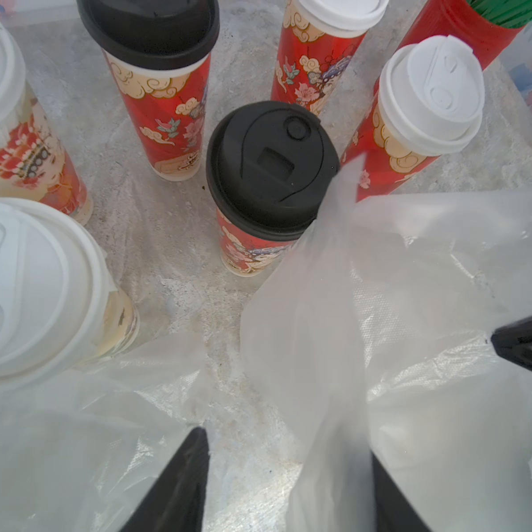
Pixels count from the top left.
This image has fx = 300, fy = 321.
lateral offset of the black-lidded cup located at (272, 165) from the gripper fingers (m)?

Left by 0.004 m

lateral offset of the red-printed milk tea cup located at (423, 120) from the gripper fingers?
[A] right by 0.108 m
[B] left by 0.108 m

A

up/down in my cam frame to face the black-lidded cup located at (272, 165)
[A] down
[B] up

B

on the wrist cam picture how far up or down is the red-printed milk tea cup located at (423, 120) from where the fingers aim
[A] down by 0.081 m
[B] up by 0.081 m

B

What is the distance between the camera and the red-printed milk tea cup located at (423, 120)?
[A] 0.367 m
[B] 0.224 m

B

